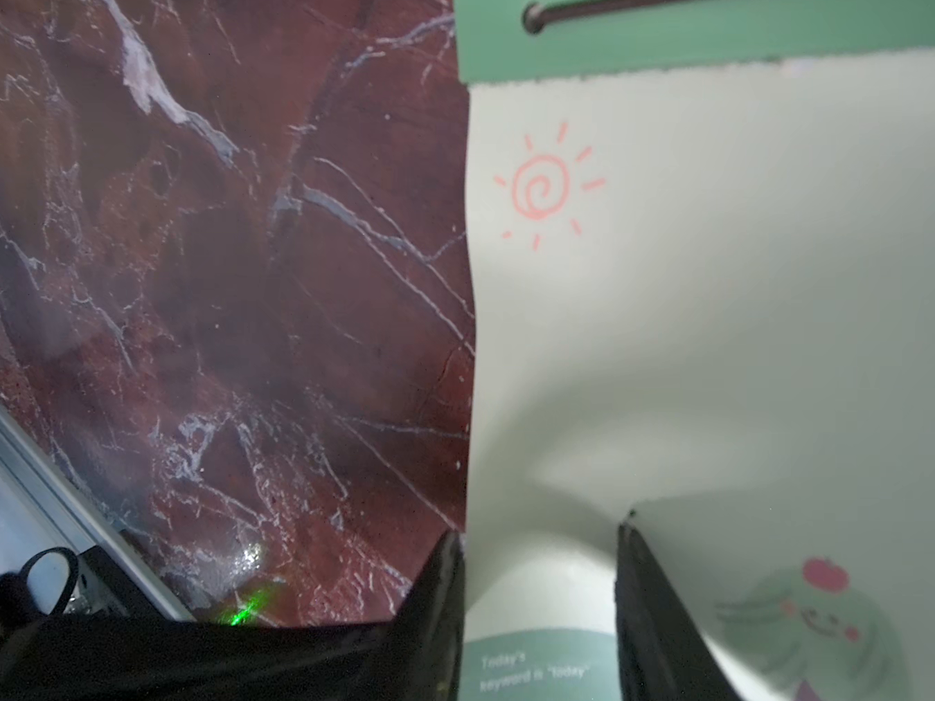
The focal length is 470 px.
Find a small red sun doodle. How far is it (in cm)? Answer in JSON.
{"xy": [540, 185], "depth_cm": 8.9}
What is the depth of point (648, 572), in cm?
8.0
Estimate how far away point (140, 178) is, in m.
0.178
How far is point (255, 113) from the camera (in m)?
0.140
